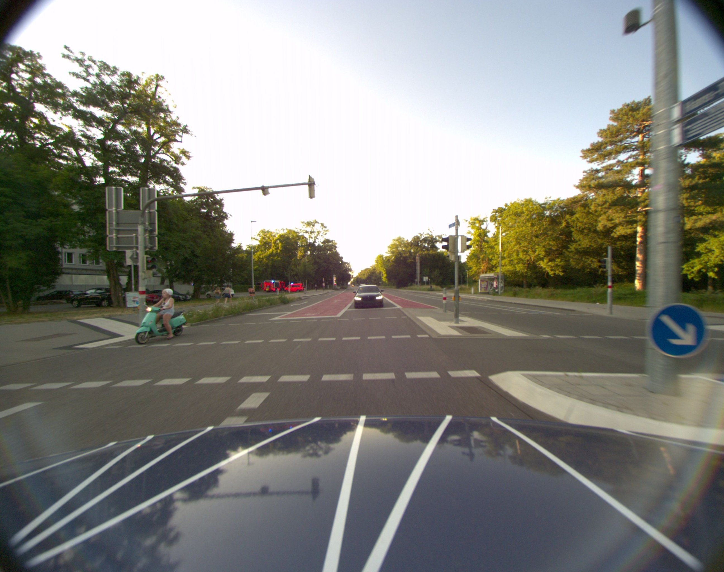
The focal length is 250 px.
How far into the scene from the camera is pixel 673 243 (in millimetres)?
35166

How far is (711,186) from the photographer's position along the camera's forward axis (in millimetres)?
29666

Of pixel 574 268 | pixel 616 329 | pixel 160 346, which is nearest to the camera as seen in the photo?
pixel 160 346

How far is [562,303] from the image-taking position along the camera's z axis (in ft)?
65.4

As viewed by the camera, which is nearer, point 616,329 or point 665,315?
point 616,329

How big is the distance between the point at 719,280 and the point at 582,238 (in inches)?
681

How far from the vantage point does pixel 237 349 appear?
23.1 feet

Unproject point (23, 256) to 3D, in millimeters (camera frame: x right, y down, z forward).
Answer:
(-19091, -1790, 14270)

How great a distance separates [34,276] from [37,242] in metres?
2.16

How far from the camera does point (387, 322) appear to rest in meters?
10.6

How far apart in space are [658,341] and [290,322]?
11439 mm

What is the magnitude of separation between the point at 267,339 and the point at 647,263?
5986 cm

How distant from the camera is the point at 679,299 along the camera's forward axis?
590 inches

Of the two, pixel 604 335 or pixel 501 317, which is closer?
pixel 604 335

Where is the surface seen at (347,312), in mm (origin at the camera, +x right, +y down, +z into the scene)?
(-890, 1387, 14620)

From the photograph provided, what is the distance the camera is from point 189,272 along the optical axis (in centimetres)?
3091

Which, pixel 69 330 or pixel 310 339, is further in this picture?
pixel 69 330

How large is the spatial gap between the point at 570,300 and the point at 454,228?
18184 mm

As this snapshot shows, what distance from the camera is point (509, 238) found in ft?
136

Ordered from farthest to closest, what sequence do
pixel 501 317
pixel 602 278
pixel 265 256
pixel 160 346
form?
pixel 265 256
pixel 602 278
pixel 501 317
pixel 160 346

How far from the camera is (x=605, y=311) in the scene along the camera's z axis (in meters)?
13.9

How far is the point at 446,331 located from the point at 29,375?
10360mm

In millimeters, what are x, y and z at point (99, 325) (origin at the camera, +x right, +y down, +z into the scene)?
(-11833, 1647, 11376)
